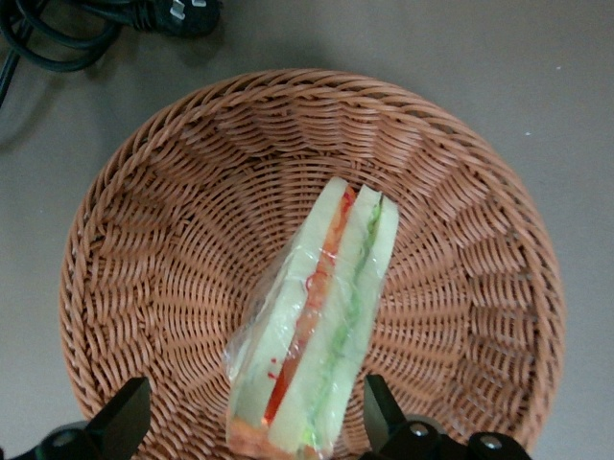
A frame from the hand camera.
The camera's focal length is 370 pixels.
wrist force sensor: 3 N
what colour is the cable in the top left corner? The cable is black.
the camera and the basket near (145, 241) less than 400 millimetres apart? yes
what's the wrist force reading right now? The wrist force sensor reads 3 N.
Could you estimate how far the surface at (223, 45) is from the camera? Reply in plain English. The distance between the lens and the surface at (223, 45) is 251 millimetres.
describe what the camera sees A plastic-wrapped sandwich lies in a round woven basket, with black gripper fingers at the bottom edge and a cable with a plug at the top left.
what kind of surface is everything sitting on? A plain grey surface
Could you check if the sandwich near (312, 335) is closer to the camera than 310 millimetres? yes
